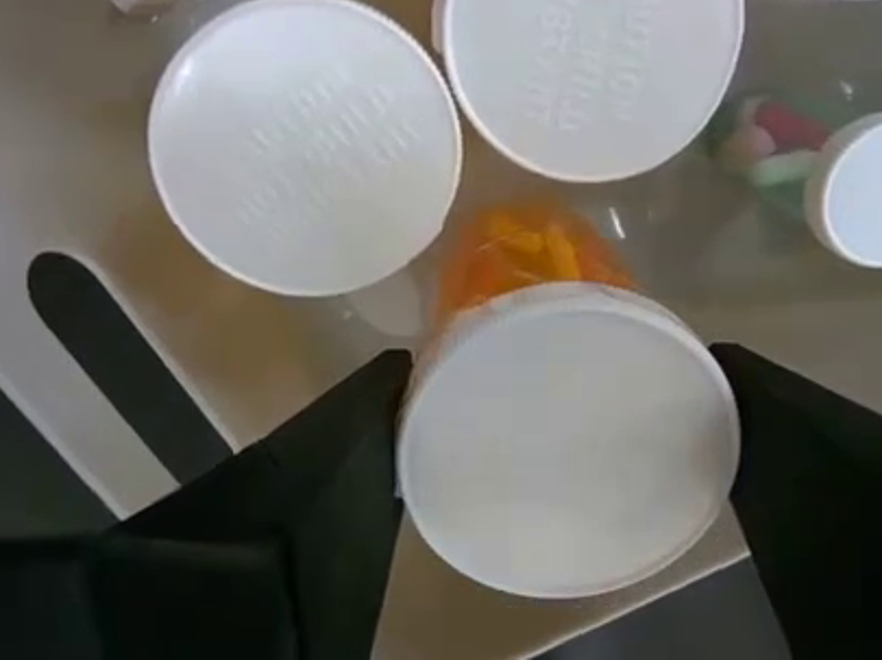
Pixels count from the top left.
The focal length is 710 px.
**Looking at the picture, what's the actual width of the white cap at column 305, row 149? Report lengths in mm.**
39 mm

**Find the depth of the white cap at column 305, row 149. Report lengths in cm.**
9.2 cm

